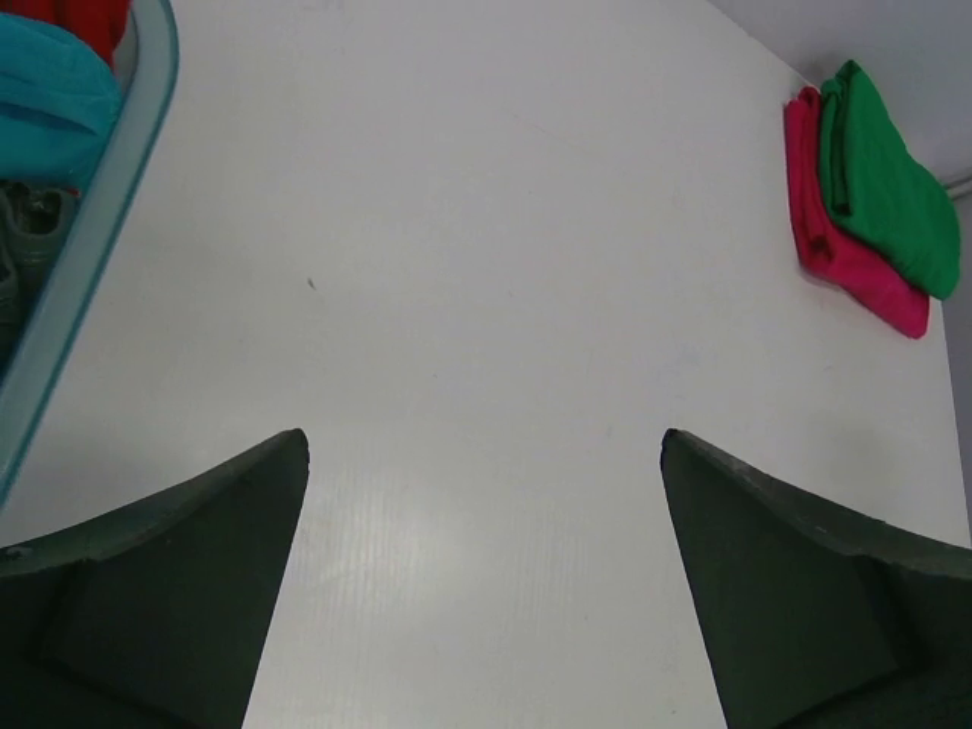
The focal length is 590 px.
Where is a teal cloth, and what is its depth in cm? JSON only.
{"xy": [58, 90], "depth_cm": 20.2}
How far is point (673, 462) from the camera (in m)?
0.139
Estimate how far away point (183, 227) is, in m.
0.298
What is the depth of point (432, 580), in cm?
33.3
